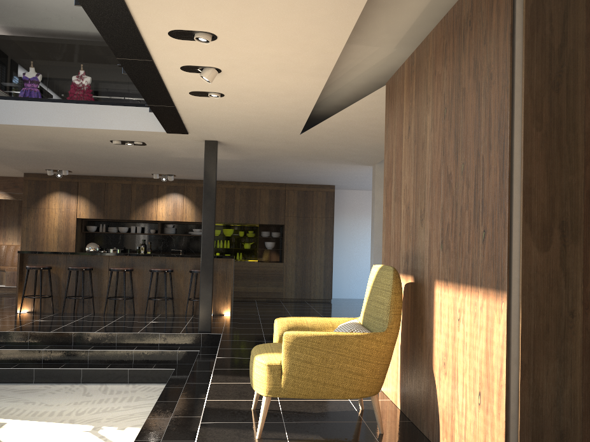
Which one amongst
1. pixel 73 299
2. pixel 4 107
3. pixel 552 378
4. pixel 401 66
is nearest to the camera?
pixel 552 378

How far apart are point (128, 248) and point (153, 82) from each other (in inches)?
347

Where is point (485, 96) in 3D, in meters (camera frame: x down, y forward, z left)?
(-0.64, 2.90, -0.98)

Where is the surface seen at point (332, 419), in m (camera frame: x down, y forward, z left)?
(1.40, 3.96, -0.27)

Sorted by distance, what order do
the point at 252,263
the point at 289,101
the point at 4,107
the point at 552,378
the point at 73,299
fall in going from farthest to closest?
the point at 252,263 → the point at 73,299 → the point at 4,107 → the point at 289,101 → the point at 552,378

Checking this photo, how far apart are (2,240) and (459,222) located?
553 inches

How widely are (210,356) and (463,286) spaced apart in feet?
15.2

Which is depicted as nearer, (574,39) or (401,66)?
(574,39)

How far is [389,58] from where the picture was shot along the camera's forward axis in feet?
17.5

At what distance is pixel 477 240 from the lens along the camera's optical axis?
2927mm

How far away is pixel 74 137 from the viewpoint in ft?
26.7

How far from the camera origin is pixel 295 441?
3.50 meters

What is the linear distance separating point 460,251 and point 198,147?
6.13m

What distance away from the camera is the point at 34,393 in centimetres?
652

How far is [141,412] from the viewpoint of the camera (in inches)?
231

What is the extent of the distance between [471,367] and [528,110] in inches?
52.7

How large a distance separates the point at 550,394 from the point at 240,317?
7.38 meters

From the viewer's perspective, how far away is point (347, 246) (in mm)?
13947

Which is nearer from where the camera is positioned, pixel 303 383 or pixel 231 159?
pixel 303 383

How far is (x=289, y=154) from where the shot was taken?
29.4 feet

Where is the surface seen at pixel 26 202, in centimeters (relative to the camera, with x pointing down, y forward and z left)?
(-40, 1246, 587)

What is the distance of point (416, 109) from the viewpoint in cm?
408

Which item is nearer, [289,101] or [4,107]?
[289,101]
